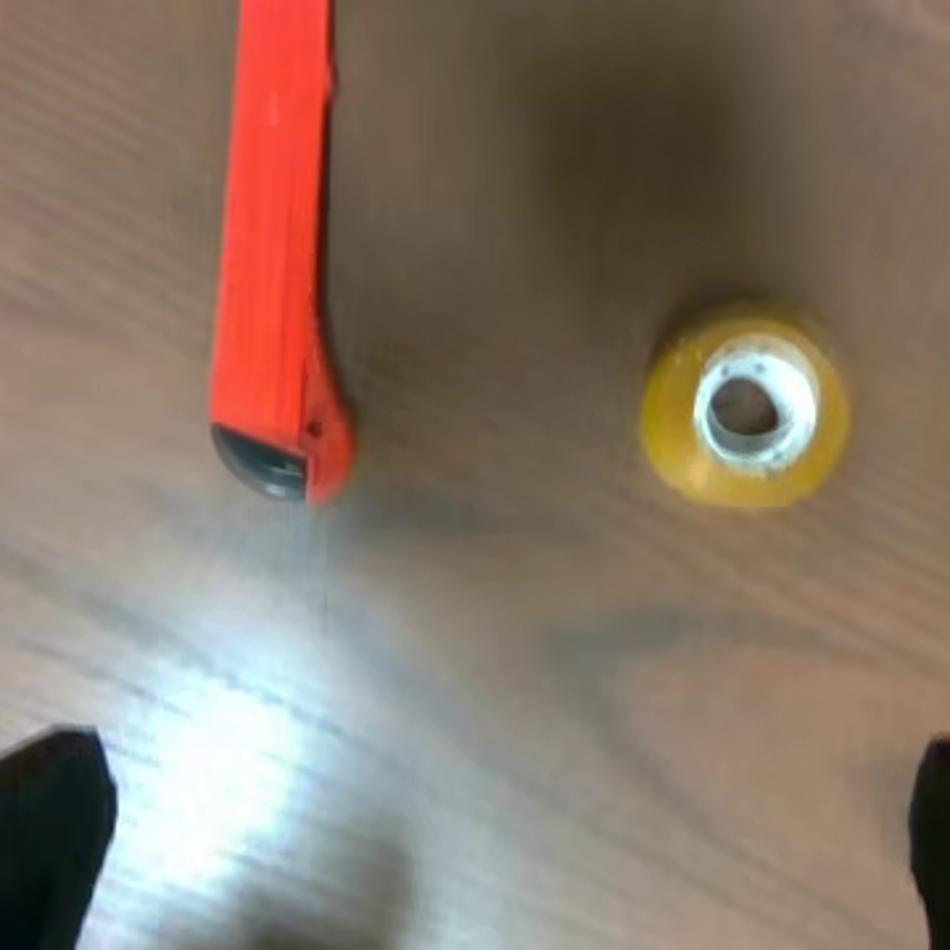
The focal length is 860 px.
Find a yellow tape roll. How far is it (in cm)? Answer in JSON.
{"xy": [745, 399], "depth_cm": 26.0}
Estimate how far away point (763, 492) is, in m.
0.240
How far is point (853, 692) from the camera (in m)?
0.263
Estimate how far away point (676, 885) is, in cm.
25.5
